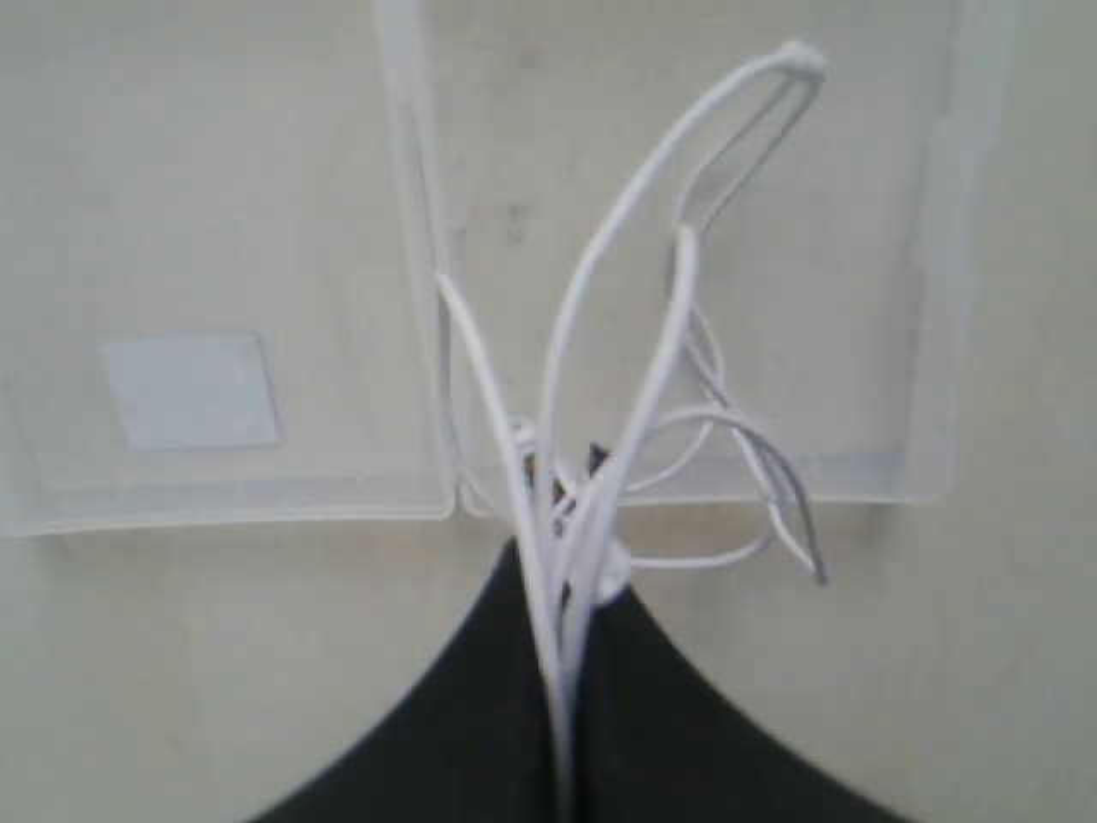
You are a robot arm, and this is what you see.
What's the actual width across the sticker?
(A) 5 millimetres
(B) 16 millimetres
(C) 31 millimetres
(D) 9 millimetres
Answer: C
